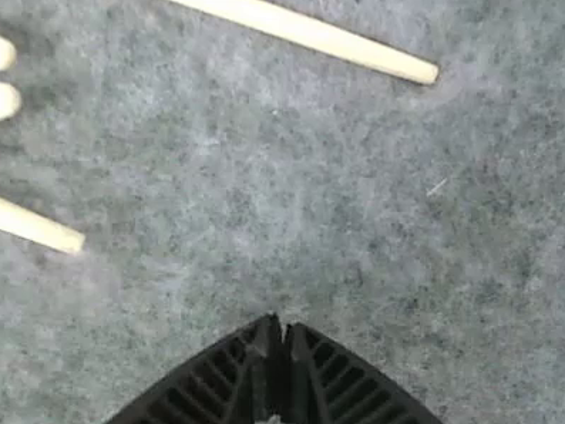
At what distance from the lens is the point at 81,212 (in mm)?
127

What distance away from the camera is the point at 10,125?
0.409ft

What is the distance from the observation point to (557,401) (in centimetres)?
14.4

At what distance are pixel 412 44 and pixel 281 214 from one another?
4.4 centimetres

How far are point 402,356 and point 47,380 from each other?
7.2cm

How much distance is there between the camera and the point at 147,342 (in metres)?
0.130

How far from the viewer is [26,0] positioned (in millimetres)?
124

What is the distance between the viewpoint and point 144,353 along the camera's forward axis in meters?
0.130

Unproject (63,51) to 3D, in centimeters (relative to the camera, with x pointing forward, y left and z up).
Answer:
(12.5, 4.1, 3.0)

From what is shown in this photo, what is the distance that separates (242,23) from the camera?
128 millimetres

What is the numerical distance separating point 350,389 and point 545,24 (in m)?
0.089

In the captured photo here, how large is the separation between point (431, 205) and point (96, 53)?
0.074 metres

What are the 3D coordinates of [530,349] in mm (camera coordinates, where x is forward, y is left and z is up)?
(142, -55, -31)

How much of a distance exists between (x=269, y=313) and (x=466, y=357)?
0.046m

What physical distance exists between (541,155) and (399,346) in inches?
2.04

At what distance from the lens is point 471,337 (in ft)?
0.459

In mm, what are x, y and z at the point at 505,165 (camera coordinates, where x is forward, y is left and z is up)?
(138, -48, 10)

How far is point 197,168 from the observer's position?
0.425ft
